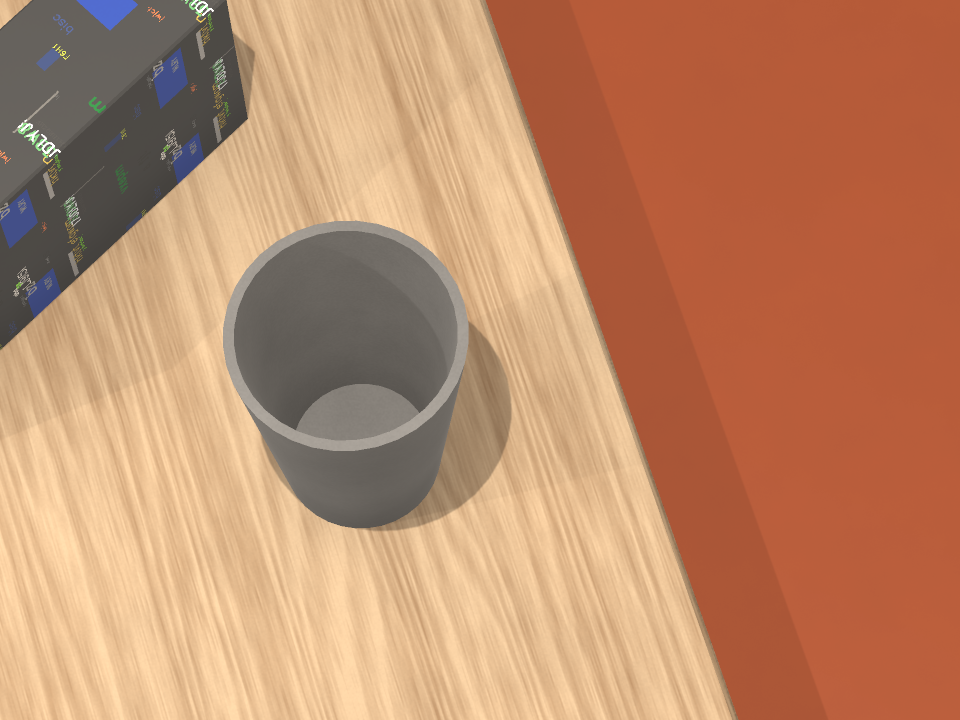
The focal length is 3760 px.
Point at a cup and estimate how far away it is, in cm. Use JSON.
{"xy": [349, 365], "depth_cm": 110.1}
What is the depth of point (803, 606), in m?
2.050
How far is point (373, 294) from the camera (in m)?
1.059
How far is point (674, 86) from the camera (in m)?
2.157
